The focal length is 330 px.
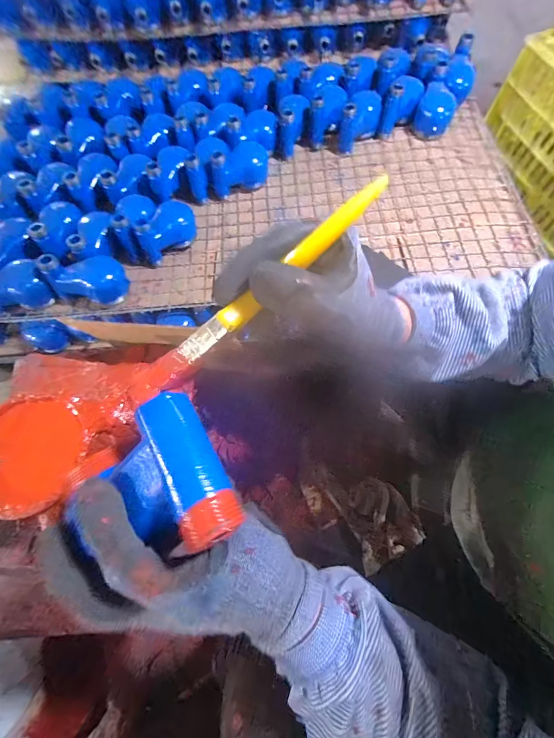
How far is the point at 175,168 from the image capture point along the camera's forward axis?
2.327 ft

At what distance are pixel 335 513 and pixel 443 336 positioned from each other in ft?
1.771

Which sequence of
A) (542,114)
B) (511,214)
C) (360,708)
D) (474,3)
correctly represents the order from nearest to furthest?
(360,708), (511,214), (542,114), (474,3)

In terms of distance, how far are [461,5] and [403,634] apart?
1.224m

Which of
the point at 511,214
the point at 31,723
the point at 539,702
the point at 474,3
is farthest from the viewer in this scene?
the point at 474,3

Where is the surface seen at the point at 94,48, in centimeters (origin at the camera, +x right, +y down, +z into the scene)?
(-45.7, -80.4, 82.4)

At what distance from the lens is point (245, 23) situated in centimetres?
79.1

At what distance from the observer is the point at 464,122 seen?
2.589 ft

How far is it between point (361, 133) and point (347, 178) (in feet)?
0.392

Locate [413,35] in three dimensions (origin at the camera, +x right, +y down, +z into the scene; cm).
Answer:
(34.3, -83.8, 82.5)

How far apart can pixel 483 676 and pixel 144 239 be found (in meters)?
0.757

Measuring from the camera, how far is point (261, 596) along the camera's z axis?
0.195 meters

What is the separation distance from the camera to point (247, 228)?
2.370ft

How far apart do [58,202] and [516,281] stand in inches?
31.54

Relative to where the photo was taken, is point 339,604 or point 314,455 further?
point 314,455

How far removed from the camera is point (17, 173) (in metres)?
0.686

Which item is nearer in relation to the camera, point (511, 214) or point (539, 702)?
point (539, 702)

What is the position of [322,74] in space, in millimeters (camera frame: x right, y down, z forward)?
(104, -674, 751)

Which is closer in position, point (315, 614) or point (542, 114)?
point (315, 614)

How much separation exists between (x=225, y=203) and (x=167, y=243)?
0.181 m

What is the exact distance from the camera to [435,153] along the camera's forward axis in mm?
765

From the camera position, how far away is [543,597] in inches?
9.34

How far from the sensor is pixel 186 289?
66.0 centimetres
